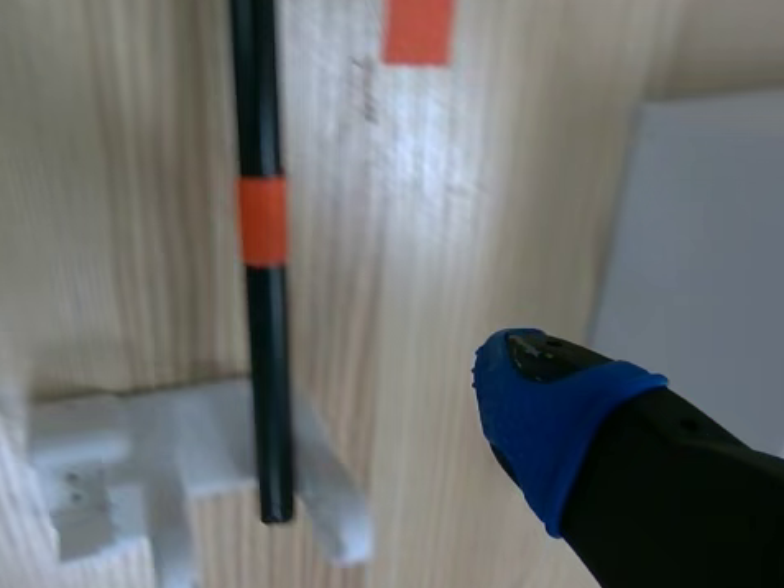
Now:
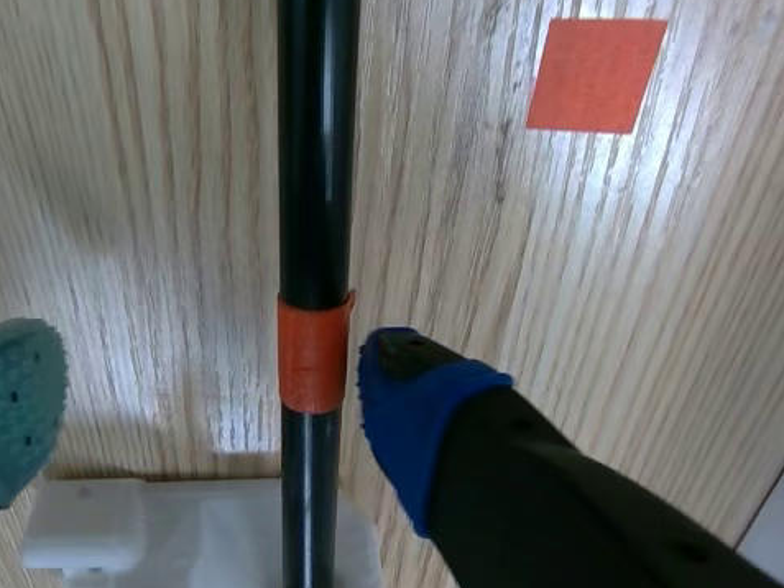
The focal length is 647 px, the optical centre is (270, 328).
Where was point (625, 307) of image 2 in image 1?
[466, 200]
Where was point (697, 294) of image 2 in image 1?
[510, 186]
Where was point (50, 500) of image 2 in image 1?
[39, 422]
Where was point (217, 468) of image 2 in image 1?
[179, 383]
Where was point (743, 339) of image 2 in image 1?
[545, 219]
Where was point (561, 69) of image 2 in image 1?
[399, 23]
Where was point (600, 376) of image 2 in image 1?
[459, 260]
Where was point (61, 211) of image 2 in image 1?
[50, 147]
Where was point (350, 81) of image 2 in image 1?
[275, 17]
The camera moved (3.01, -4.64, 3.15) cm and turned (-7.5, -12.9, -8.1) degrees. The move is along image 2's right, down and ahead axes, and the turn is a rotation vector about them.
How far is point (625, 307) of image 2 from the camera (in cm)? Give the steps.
In image 1: (466, 200)
Lens distortion: small
Without the rotation = (466, 200) rotated by (7.5, 12.9, 8.1) degrees = (676, 135)
Disparity in y = 135 - 307 = -172 px
Pixels from centre = 135 - 328 = -193 px
Depth = (focal length · move down - pixels from centre · move ahead) / disparity = (647 · (-4.64) - (-193) · 3.15) / (-172) = (-3002.08 - (-607.95)) / (-172) = -2394.13 / (-172) = 13.9 cm
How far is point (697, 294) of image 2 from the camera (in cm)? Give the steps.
In image 1: (510, 186)
Lens distortion: small
Without the rotation = (510, 186) rotated by (7.5, 12.9, 8.1) degrees = (736, 123)
Disparity in y = 123 - 294 = -171 px
Pixels from centre = 123 - 328 = -205 px
Depth = (focal length · move down - pixels from centre · move ahead) / disparity = (647 · (-4.64) - (-205) · 3.15) / (-171) = (-3002.08 - (-645.75)) / (-171) = -2356.33 / (-171) = 13.8 cm
